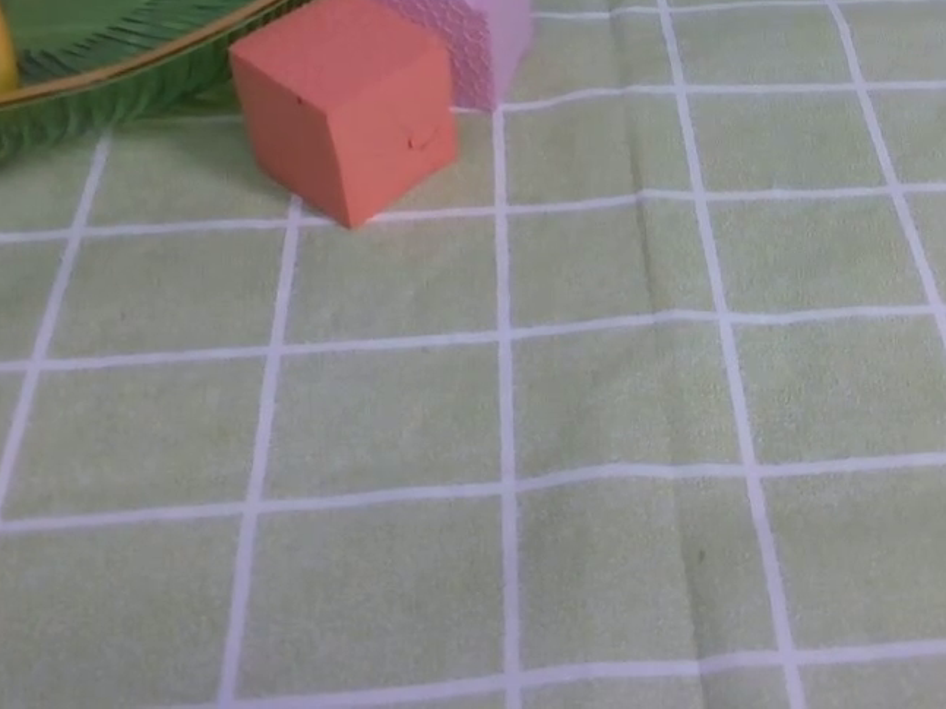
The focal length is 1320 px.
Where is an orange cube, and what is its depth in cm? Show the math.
Position in the image: (344, 67)
Opposite edges: (254, 156), (448, 54)
Size in pixels = sqrt((448 - 254)^2 + (156 - 54)^2) = 219 px
True size ≈ 5.7 cm
Depth = focal length * true size / size in pixels = 1320 * 5.7 / 219 = 34.4 cm
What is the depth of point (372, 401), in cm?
29.0
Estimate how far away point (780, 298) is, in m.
0.317
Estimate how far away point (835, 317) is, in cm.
31.2
